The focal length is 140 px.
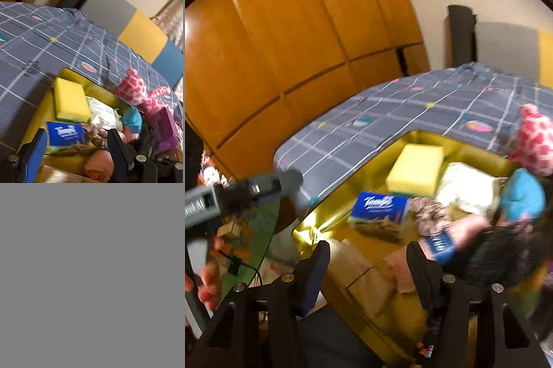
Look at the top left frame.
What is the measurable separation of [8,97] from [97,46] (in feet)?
1.719

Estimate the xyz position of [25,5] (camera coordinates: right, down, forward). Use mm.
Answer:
(-338, -465, 576)

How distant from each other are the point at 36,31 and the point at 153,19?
117.0cm

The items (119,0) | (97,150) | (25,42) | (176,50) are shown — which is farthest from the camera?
(176,50)

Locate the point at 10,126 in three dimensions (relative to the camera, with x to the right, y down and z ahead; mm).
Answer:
(-137, 61, 202)

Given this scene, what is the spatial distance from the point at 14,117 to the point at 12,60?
164mm

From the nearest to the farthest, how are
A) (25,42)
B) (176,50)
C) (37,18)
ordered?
(25,42) < (37,18) < (176,50)

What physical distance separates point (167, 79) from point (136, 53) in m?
0.433

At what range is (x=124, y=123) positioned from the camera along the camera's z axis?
0.334m

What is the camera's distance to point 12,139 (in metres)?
0.190

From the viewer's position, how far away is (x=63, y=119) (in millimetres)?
271

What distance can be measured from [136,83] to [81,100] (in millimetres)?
195

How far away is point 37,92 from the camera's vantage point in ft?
0.950

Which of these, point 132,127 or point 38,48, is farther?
point 38,48

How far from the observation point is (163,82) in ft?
3.213

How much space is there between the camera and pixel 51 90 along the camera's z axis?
1.015 feet

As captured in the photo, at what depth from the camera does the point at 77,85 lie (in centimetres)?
33.4

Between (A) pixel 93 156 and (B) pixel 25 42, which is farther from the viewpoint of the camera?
(B) pixel 25 42

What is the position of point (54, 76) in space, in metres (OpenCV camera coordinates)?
(-0.098, -0.040, 0.360)

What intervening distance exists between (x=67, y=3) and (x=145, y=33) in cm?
69.4

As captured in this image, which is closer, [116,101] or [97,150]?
[97,150]

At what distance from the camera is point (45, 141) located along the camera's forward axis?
4.15 inches

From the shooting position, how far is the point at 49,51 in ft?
1.379
